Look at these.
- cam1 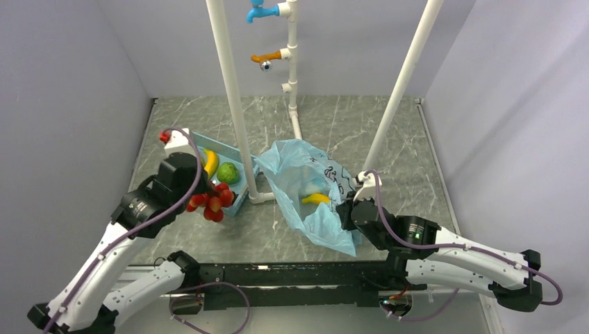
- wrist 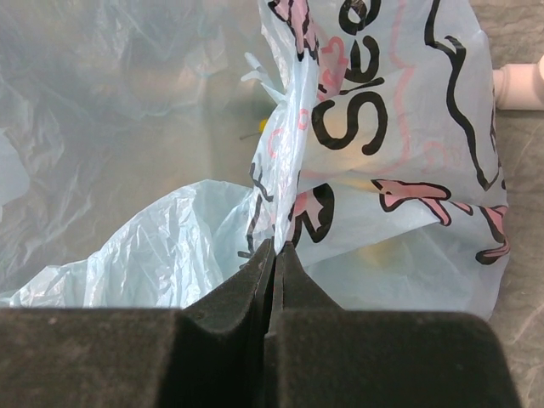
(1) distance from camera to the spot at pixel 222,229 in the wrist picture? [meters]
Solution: 0.149 m
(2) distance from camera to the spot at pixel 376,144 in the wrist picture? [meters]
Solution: 0.156 m
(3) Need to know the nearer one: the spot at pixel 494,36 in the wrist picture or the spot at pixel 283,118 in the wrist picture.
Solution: the spot at pixel 283,118 in the wrist picture
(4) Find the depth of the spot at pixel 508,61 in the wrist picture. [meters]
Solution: 0.291 m
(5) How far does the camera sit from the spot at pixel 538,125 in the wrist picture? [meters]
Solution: 0.276 m
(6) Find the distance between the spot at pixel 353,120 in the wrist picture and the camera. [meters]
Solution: 0.152 m
